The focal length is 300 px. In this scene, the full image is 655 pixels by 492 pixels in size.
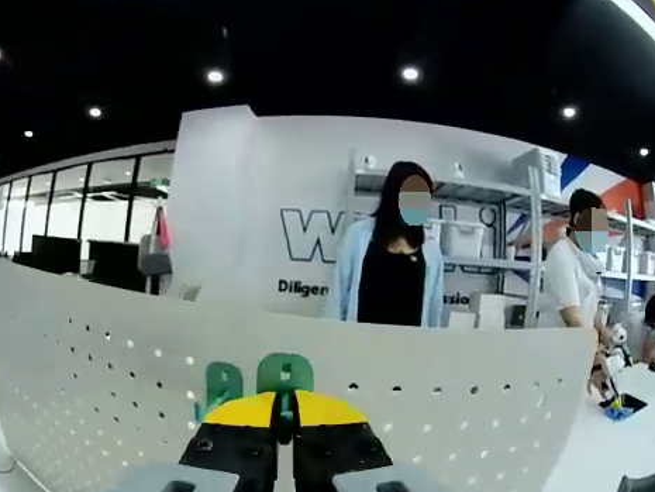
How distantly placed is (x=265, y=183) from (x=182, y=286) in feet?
3.986

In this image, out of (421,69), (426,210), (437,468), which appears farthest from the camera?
(421,69)

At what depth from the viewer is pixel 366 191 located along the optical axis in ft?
8.012

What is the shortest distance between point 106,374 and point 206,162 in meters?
2.663

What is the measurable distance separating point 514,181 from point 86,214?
538.2cm

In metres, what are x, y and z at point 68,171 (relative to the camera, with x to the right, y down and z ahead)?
(-4.112, -1.281, 3.347)

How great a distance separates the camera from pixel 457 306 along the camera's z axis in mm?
2482

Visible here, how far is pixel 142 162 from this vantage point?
3261 millimetres

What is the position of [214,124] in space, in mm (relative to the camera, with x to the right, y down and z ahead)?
(-1041, -1174, 2536)

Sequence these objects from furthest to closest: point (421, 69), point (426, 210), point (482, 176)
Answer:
point (482, 176) → point (421, 69) → point (426, 210)

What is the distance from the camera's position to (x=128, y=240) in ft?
10.566

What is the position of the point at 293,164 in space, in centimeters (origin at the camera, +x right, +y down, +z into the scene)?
(-29.6, -74.7, 264.1)

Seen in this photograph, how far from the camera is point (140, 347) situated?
0.170 m

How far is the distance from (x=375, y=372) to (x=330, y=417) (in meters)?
0.080

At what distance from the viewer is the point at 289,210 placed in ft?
8.591

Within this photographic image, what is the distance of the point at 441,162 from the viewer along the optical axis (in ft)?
8.495

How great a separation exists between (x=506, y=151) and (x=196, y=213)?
122.57 inches

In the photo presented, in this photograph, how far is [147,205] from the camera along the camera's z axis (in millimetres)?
3225

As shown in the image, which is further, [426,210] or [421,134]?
[421,134]

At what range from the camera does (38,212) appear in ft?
10.836

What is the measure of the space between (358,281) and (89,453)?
1074 millimetres

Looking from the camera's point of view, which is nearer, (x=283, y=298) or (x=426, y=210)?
(x=426, y=210)
